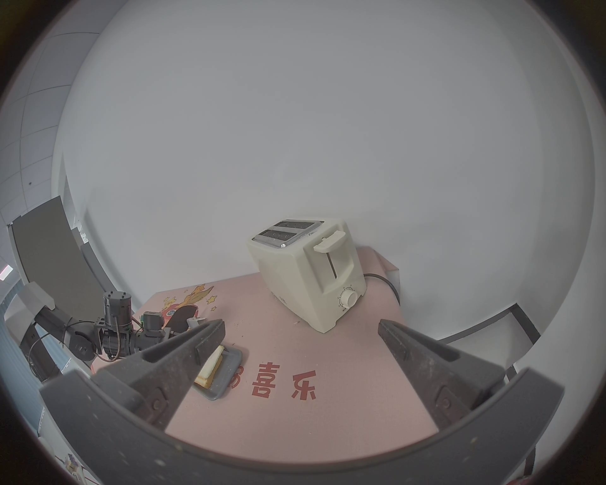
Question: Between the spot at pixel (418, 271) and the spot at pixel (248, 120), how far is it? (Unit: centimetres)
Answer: 66.5 cm

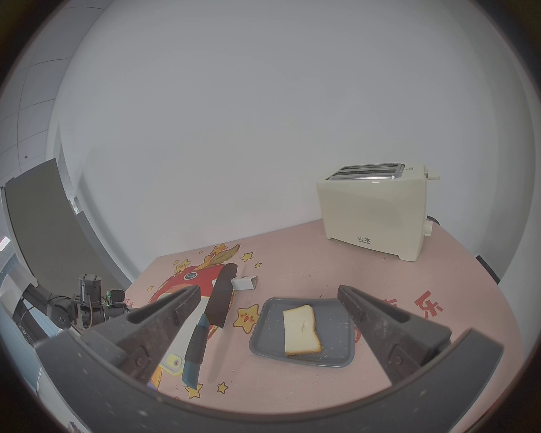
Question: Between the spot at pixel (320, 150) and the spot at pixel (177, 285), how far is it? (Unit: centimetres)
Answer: 61.4 cm

